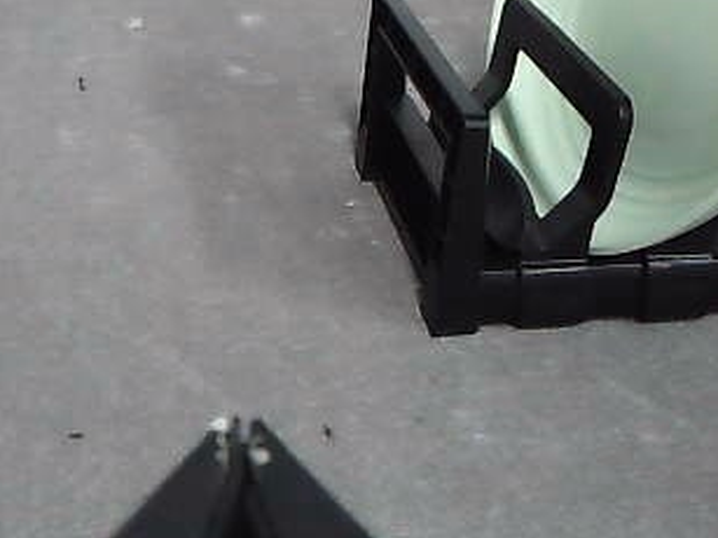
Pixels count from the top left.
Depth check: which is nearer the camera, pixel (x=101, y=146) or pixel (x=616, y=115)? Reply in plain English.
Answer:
Pixel (x=616, y=115) sits closer.
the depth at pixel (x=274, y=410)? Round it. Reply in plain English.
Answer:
31 centimetres, roughly.
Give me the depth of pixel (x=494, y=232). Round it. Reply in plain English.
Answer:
About 35 centimetres.
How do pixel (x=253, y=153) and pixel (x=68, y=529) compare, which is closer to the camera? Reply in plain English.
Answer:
pixel (x=68, y=529)
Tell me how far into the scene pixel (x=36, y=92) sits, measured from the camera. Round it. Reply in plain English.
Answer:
47 centimetres, roughly.
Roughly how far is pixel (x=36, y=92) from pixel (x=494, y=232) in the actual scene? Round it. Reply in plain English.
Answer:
That's roughly 24 centimetres.
